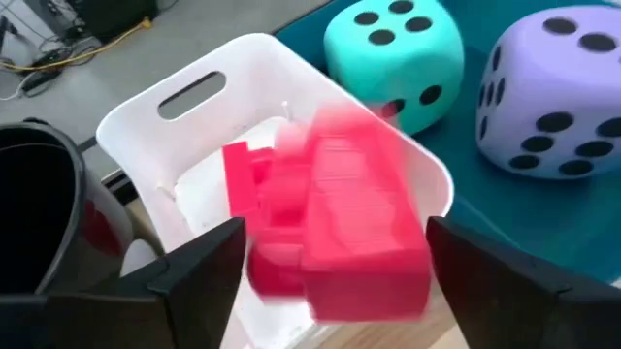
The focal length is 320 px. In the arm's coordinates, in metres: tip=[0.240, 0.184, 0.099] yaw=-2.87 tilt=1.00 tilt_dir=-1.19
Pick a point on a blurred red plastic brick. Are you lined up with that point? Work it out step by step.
Blurred red plastic brick: pixel (335, 228)
Spot straight below the gripper: (341, 232)
Offset right in the picture ≈ -0.001 m
Offset up in the picture ≈ -0.004 m
Picture right, in the arm's axes = (cos(yaw), sin(yaw)) = (cos(-2.87), sin(-2.87)) = (-0.963, -0.268)
Picture up, in the arm's axes = (-sin(yaw), cos(yaw)) = (0.268, -0.963)
Move = offset right × picture right + offset up × picture up = -0.001 × (-0.963, -0.268) + (-0.004) × (0.268, -0.963) = (0.000, 0.004) m
Target = tip + move = (0.240, 0.184) + (0.000, 0.004) = (0.240, 0.188) m
Length of the move = √(0.000² + 0.004²) = 0.004 m
Lined up (within 0.02 m)? 0.004 < 0.02, so yes
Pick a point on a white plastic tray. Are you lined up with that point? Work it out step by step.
White plastic tray: pixel (195, 108)
Spot straight below the gripper: (341, 232)
Offset right in the picture ≈ -0.111 m
Offset up in the picture ≈ 0.139 m
Picture right, in the arm's axes = (cos(yaw), sin(yaw)) = (cos(-2.87), sin(-2.87)) = (-0.963, -0.268)
Picture up, in the arm's axes = (-sin(yaw), cos(yaw)) = (0.268, -0.963)
Move = offset right × picture right + offset up × picture up = -0.111 × (-0.963, -0.268) + 0.139 × (0.268, -0.963) = (0.144, -0.104) m
Target = tip + move = (0.240, 0.184) + (0.144, -0.104) = (0.384, 0.080) m
Length of the move = √(0.144² + (-0.104)²) = 0.178 m
Lined up (within 0.02 m)? 0.178 ≥ 0.02, so no
